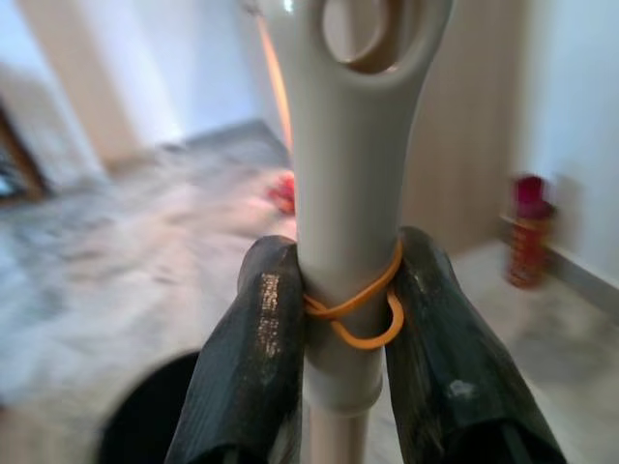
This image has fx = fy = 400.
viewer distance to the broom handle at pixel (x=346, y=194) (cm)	7
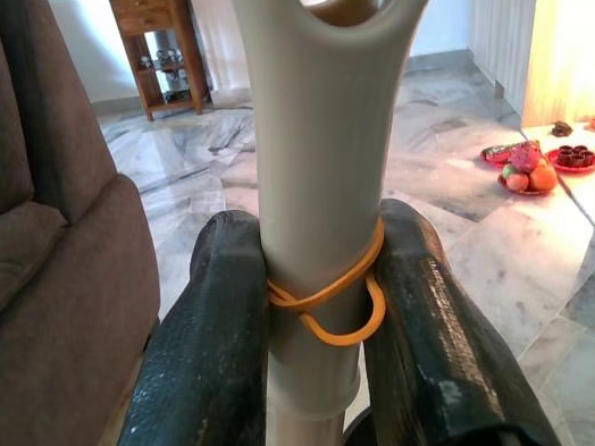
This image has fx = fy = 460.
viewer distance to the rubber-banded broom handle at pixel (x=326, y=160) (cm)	7
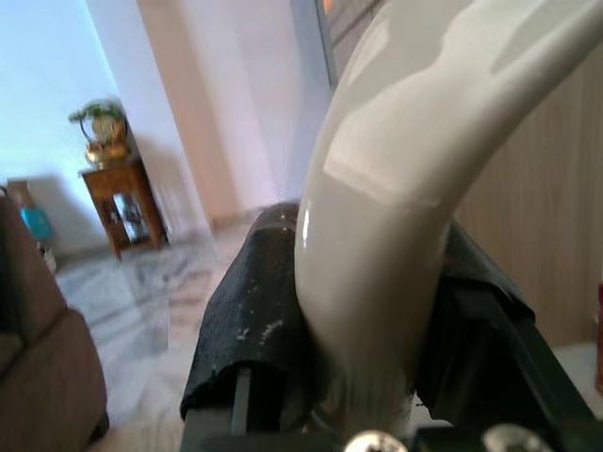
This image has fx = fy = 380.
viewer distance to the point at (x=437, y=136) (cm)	7
